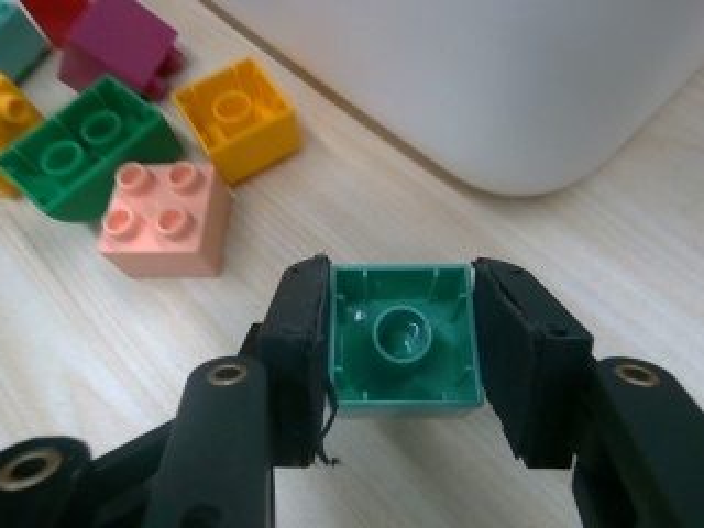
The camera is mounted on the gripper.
[request] Camera distance of the point at 311,139, in inches?
[reply] around 7.0 inches
[request] How far away does the pink block located at 163,221 sit from the point where this was shot, in inches?
[reply] around 5.6 inches
[request] The green block located at 401,337 — depth, in inches?
[reply] around 3.9 inches
[request] Relative to the camera, is the point at 361,293 nearer than the point at 302,53?
[reply] yep
